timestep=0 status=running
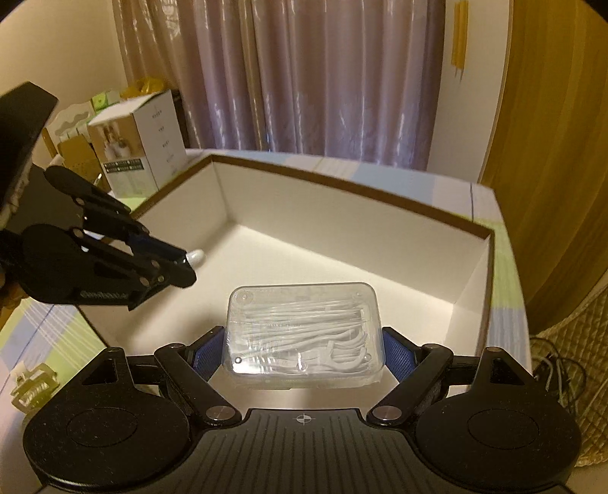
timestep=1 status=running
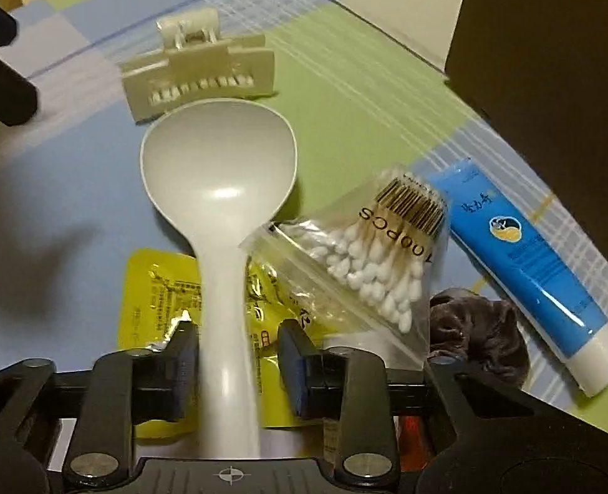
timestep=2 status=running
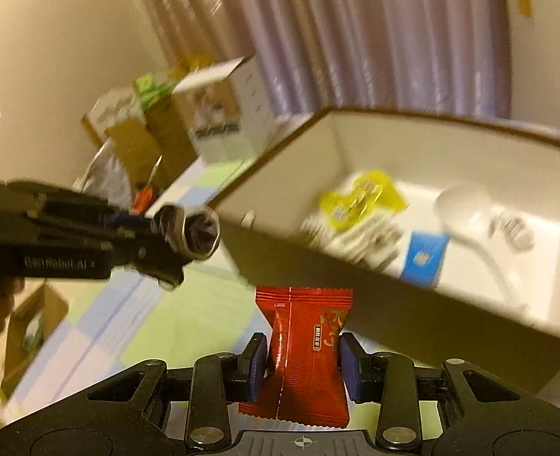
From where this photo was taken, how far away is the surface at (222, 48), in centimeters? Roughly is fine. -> about 152 cm
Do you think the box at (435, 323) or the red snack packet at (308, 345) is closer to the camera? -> the red snack packet
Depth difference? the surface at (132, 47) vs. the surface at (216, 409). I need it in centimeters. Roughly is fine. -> about 149 cm
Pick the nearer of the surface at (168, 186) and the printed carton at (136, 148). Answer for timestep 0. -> the surface at (168, 186)
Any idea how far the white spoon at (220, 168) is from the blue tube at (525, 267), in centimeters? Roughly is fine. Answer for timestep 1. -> about 15 cm
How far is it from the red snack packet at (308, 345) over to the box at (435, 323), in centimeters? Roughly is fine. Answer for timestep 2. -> about 12 cm
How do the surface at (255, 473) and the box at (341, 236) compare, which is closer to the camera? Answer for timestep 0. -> the surface at (255, 473)
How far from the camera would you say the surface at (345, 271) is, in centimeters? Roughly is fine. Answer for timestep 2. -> about 23 cm
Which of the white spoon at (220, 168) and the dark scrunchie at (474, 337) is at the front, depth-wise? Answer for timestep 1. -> the dark scrunchie
